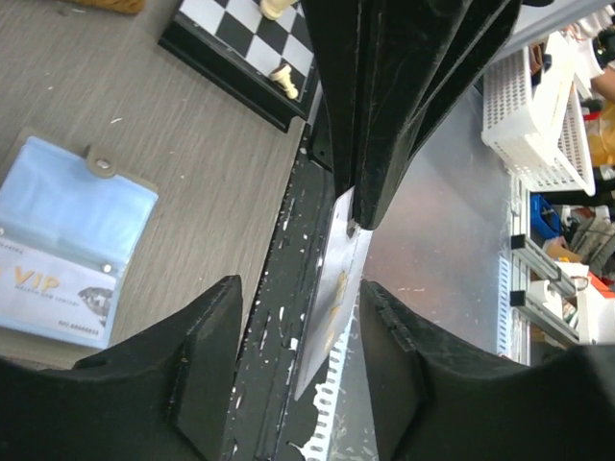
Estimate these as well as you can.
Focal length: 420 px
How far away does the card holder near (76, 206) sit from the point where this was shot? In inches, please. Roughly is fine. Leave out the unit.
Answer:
12
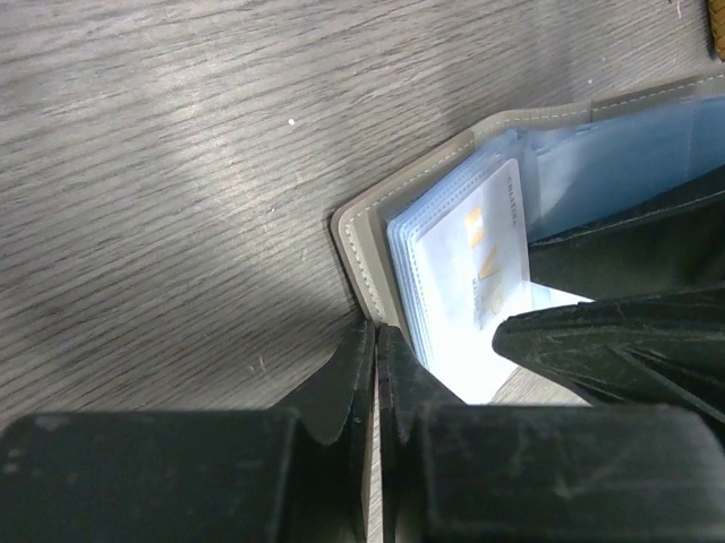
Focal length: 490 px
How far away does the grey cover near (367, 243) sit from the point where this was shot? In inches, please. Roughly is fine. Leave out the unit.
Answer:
5
